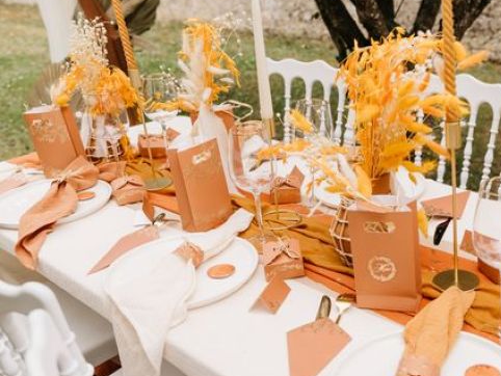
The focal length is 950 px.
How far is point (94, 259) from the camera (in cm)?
169.5
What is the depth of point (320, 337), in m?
1.419
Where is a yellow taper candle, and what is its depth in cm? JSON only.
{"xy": [448, 39], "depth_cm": 134.7}
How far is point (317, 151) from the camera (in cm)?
149.5
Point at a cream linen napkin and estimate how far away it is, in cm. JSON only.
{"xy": [159, 307], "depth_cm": 148.4}
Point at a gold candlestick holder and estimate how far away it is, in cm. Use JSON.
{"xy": [455, 273], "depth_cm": 149.6}
